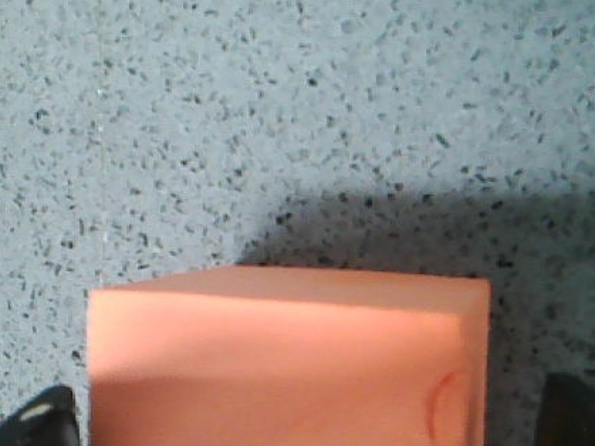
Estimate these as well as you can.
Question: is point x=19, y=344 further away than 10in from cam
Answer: nope

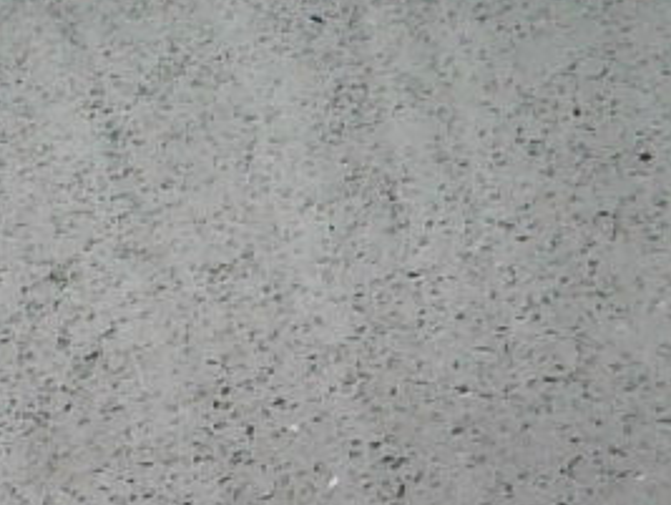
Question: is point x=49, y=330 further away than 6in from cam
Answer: yep

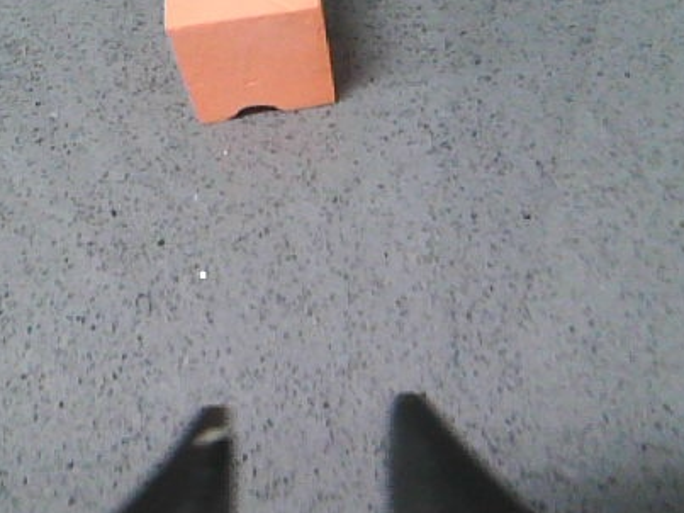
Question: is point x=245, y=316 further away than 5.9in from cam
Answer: yep

